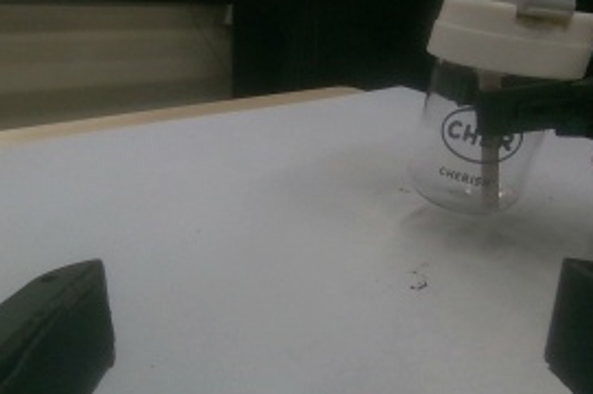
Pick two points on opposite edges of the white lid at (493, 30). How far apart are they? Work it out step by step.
Real span ≈ 7.6 cm
Edge pixels: (435, 22), (591, 44)
Apparent span = √((591 − 435)² + (44 − 22)²) = 158 px
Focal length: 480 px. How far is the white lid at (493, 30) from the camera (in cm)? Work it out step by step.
Distance = focal length × real span / apparent span = 480 × 7.6 / 158 = 23.1 cm
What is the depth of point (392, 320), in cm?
23.2
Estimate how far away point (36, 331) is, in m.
0.070
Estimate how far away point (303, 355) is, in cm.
20.5
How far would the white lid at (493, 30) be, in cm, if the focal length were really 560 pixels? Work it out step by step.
Distance = focal length × real span / apparent span = 560 × 7.6 / 158 = 26.9 cm
